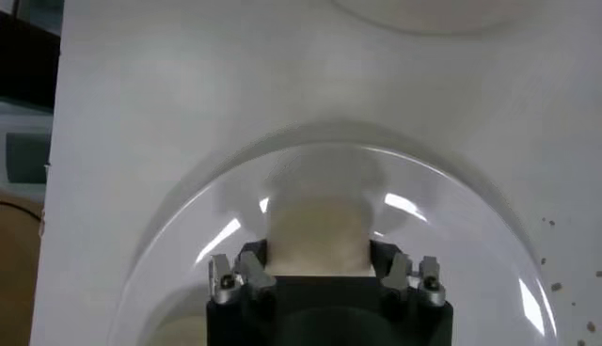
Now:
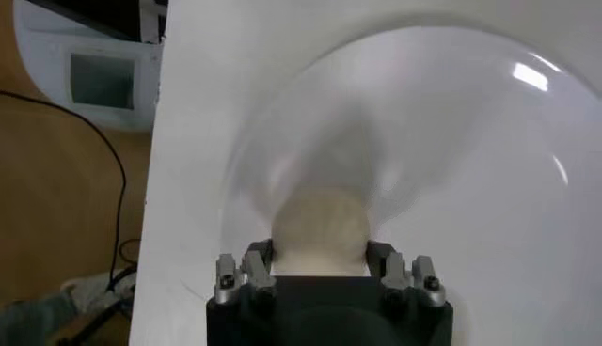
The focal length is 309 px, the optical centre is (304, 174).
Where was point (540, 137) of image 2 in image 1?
[441, 236]
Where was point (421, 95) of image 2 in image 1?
[319, 203]
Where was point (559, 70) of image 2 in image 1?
[442, 175]
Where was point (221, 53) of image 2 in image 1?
[111, 174]
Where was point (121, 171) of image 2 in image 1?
hidden
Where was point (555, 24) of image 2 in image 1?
[440, 122]
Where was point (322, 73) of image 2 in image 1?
[211, 195]
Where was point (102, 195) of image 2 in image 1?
hidden
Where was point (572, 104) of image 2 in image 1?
[462, 205]
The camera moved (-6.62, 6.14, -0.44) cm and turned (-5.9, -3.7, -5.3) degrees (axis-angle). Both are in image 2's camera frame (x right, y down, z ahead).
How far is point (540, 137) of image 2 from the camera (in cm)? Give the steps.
In image 1: (441, 236)
Lens distortion: small
Corrected for the turn = (441, 236) rotated by (5.9, 3.7, 5.3) degrees = (458, 218)
Disparity in x = 458 - 540 = -82 px
Pixels from centre = 458 - 304 = 154 px
Depth = (focal length * move right - pixels from centre * move ahead) / disparity = (309 * (-6.62) - 154 * (-0.44)) / (-82) = (-2045.58 - (-67.76)) / (-82) = -1977.82 / (-82) = 24.1 cm
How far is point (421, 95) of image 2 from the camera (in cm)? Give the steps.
In image 1: (319, 203)
Lens distortion: small
Corrected for the turn = (319, 203) rotated by (5.9, 3.7, 5.3) degrees = (338, 173)
Disparity in x = 338 - 421 = -83 px
Pixels from centre = 338 - 304 = 34 px
Depth = (focal length * move right - pixels from centre * move ahead) / disparity = (309 * (-6.62) - 34 * (-0.44)) / (-83) = (-2045.58 - (-14.96)) / (-83) = -2030.62 / (-83) = 24.5 cm
